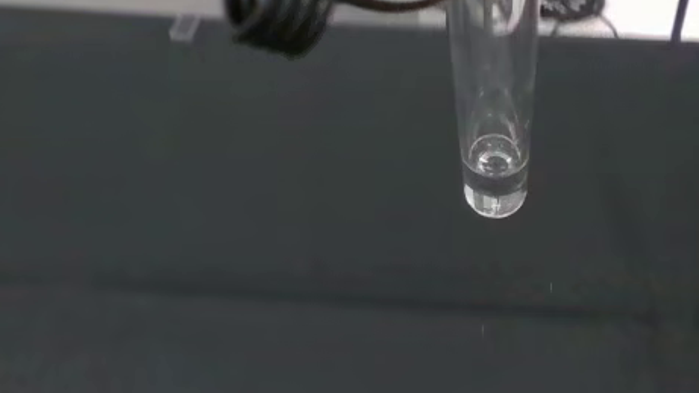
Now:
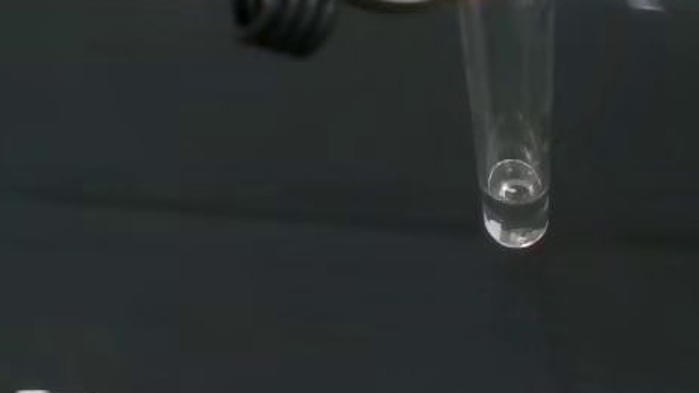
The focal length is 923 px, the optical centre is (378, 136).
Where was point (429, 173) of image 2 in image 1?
[536, 250]
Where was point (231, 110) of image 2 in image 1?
[322, 185]
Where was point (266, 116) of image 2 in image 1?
[358, 191]
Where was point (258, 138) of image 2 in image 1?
[351, 215]
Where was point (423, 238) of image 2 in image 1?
[534, 323]
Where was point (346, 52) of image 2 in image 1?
[438, 121]
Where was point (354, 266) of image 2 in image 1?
[460, 355]
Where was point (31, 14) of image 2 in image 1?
[118, 92]
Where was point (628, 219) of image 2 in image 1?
out of view
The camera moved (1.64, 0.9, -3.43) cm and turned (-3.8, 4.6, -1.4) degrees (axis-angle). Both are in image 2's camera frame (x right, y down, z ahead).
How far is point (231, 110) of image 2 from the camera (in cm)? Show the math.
Match in image 1: (322, 185)
Lens distortion: small
Without the rotation = (322, 185) rotated by (3.8, -4.6, 1.4) degrees = (247, 122)
Parallax in x = 247 − 231 = 16 px
Pixels from centre = 247 − 378 = -131 px
Depth = (focal length × move right − pixels from centre × move ahead) / parallax = (923 × 1.64 − (-131) × (-3.43)) / 16 = (1513.72 − 449.33) / 16 = 1064.39 / 16 = 66.5 cm
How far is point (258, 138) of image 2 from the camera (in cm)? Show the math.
Match in image 1: (351, 215)
Lens distortion: small
Without the rotation = (351, 215) rotated by (3.8, -4.6, 1.4) degrees = (276, 152)
Parallax in x = 276 − 258 = 18 px
Pixels from centre = 276 − 378 = -102 px
Depth = (focal length × move right − pixels from centre × move ahead) / parallax = (923 × 1.64 − (-102) × (-3.43)) / 18 = (1513.72 − 349.86) / 18 = 1163.86 / 18 = 64.7 cm
